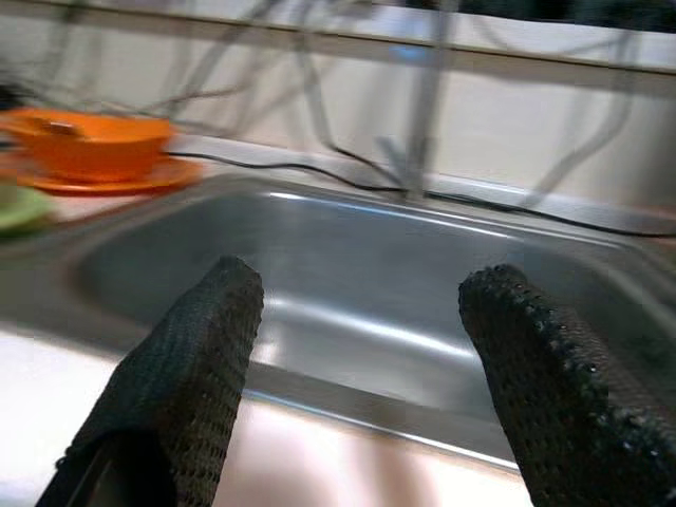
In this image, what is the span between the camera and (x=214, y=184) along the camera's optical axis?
52.9 cm

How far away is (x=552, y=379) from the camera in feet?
0.21

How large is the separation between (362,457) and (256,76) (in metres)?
0.58

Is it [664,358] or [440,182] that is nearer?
[664,358]

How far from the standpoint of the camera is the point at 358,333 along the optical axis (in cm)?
56.1

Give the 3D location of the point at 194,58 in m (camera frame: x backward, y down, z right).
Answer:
(-0.634, -0.284, -0.217)

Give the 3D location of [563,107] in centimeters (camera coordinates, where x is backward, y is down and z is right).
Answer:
(-53.6, -17.9, 28.7)

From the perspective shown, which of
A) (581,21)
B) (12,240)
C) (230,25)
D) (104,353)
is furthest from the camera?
(230,25)

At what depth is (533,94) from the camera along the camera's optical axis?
54.0 centimetres

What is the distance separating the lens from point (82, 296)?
253 millimetres

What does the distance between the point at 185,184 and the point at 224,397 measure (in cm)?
46.6

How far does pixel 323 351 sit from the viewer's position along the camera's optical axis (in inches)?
20.91

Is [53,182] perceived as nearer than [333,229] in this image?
Yes

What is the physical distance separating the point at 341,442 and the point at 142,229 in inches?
12.06

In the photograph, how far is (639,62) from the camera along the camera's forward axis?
0.48 meters

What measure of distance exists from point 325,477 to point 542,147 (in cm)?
53.6

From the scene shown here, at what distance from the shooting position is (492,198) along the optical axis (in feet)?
1.91
